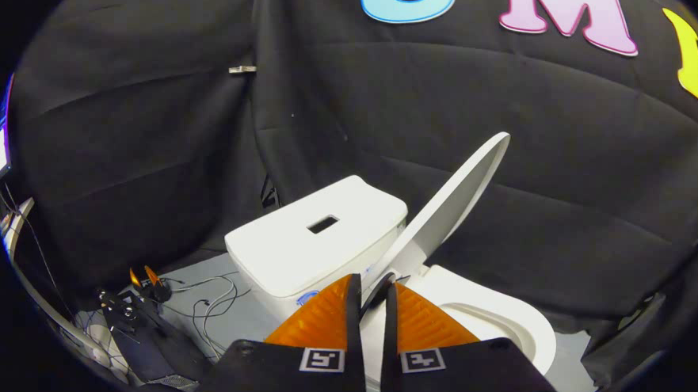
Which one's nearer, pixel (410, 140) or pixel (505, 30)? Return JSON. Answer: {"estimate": "pixel (505, 30)"}
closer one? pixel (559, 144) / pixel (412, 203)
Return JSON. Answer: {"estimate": "pixel (559, 144)"}
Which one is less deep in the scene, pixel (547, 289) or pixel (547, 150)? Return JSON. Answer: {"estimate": "pixel (547, 150)"}
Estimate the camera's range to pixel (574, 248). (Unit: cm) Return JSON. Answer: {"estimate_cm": 51.8}
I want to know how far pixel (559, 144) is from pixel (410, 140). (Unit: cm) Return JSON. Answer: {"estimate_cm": 42.4}
